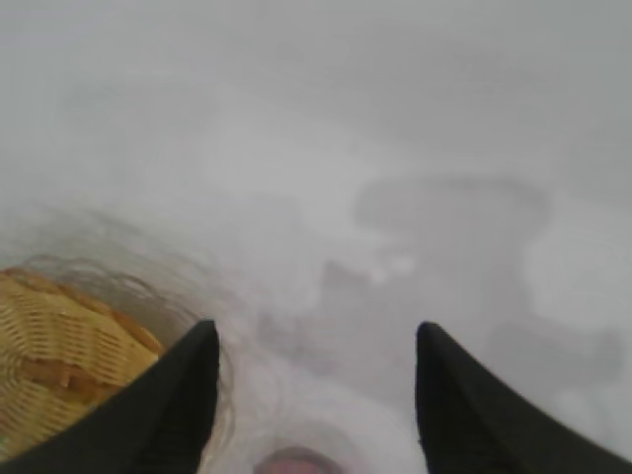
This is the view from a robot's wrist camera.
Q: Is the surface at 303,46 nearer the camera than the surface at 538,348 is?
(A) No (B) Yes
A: A
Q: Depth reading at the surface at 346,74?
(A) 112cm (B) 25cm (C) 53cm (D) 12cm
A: B
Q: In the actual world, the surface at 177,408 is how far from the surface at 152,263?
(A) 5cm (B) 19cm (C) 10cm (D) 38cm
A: B
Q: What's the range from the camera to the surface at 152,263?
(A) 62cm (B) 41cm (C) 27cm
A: C
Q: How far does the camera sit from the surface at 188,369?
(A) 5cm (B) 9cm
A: B
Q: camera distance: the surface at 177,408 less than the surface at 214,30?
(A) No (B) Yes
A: B
